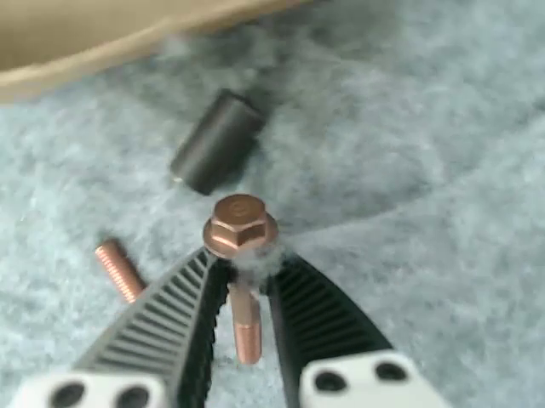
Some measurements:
Question: How far is the loose sleeve at pixel (x=217, y=140) from me, looking through this camera in cm?
Answer: About 14.0cm.

Question: At what distance from the camera does the copper bolt at pixel (x=240, y=228) appear in cm?
Answer: About 10.5cm.

Question: i need the depth for the spot at (x=397, y=119)
[cm]
Answer: About 14.0cm.

Question: depth from camera for the spot at (x=60, y=184)
[cm]
Answer: About 15.4cm.

Question: Range to the spot at (x=5, y=295) in cm?
Answer: About 16.9cm.

